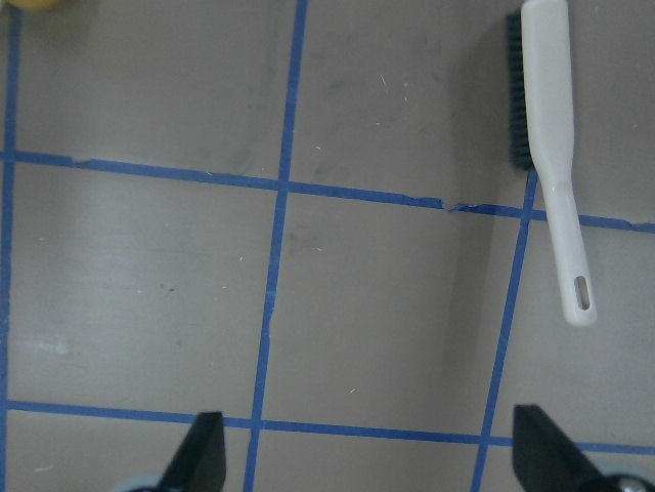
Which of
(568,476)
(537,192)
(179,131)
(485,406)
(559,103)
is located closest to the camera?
(568,476)

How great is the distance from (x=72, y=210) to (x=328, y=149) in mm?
238

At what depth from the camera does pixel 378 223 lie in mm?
449

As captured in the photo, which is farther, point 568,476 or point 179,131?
point 179,131

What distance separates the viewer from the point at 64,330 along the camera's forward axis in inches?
17.60

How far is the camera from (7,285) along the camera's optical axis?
437 millimetres

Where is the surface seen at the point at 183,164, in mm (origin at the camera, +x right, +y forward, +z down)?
(-131, 429, -75)

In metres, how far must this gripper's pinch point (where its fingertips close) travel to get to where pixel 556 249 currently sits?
0.303

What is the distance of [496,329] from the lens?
0.474m

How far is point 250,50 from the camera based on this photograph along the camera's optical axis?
16.41 inches

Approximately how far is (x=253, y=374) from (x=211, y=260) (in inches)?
4.70

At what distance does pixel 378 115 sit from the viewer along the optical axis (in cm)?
43.3

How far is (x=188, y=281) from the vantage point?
447mm

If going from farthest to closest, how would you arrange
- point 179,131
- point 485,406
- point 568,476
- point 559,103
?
1. point 485,406
2. point 179,131
3. point 559,103
4. point 568,476

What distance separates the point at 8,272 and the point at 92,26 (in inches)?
9.18

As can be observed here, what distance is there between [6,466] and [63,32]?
41.6 centimetres

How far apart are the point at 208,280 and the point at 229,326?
0.049m

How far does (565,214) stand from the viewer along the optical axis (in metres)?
0.395

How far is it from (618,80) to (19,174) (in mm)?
553

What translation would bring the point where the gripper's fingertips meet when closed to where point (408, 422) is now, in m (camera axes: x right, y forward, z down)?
(0.070, 0.324, 0.121)

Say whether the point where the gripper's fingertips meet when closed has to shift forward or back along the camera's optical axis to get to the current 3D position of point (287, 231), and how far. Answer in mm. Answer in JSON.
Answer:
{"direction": "forward", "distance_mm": 284}

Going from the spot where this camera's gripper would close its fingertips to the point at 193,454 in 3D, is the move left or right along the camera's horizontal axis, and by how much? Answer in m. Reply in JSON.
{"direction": "left", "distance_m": 0.046}

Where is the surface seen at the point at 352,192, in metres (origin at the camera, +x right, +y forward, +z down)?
(0.022, 0.443, -0.052)

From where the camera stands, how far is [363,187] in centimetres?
44.3

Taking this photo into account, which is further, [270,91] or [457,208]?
[457,208]

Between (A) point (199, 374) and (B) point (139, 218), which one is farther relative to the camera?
(A) point (199, 374)

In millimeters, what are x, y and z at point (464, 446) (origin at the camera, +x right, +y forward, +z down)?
(141, 493, 206)
